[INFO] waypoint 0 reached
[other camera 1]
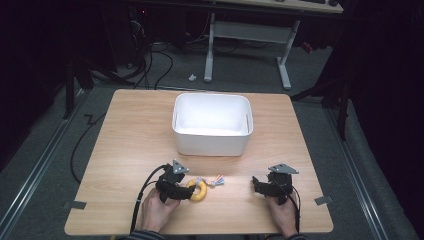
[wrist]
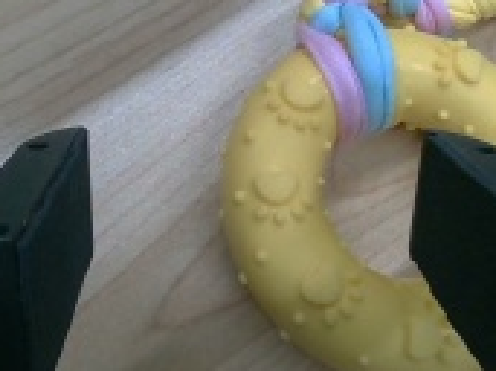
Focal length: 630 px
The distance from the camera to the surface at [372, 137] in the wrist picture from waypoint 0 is 13.9 cm.
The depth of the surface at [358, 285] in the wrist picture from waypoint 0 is 10.9 cm.
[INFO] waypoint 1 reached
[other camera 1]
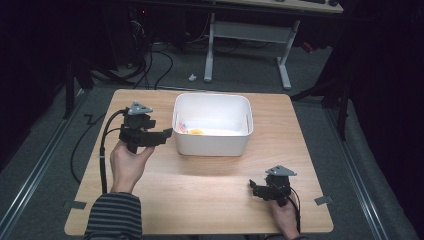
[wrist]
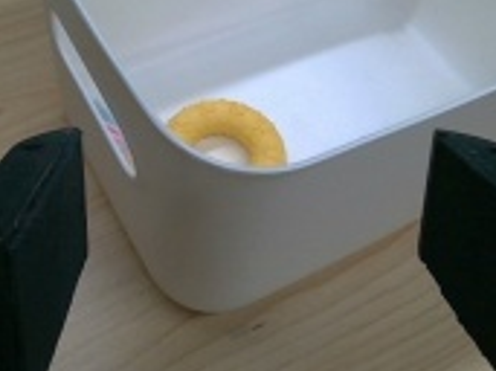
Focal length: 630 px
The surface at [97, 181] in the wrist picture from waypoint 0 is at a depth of 12.7 cm.
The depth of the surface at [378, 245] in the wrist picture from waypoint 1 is 34.6 cm.
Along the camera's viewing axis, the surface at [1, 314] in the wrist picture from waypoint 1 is 7.1 cm out.
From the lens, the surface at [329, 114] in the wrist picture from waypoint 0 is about 11.8 cm away.
